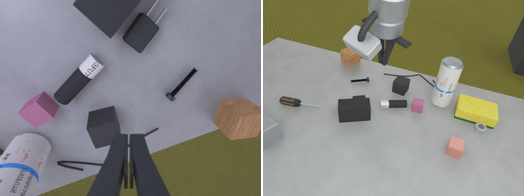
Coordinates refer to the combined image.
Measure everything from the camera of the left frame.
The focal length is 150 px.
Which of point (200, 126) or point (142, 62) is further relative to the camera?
point (200, 126)

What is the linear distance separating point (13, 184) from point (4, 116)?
9.3cm

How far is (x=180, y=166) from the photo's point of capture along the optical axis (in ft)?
4.482

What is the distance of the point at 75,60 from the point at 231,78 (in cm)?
22.4

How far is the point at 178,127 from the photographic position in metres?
0.264

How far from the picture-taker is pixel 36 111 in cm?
17.8

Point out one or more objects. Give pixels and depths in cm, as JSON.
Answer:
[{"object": "cube", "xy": [39, 110], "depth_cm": 17.7}, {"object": "charger", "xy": [142, 30], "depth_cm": 15.9}, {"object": "block", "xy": [103, 126], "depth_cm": 19.1}, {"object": "can", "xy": [23, 164], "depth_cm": 17.9}, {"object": "bolt", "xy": [180, 85], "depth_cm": 21.0}, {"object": "battery", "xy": [79, 79], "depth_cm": 17.3}]

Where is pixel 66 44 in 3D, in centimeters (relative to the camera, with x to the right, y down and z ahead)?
(-7.3, -6.1, 17.2)

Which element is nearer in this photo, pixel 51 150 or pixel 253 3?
pixel 253 3

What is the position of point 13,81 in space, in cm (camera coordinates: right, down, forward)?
(-14.3, -2.0, 18.4)

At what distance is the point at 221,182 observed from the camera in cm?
162.4

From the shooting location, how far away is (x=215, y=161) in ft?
4.639

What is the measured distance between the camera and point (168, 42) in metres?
0.188

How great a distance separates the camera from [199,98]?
0.240 m

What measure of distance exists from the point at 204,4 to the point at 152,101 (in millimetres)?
136

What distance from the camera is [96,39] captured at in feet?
0.572

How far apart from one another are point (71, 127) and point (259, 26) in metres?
0.293

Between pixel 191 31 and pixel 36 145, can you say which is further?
pixel 36 145
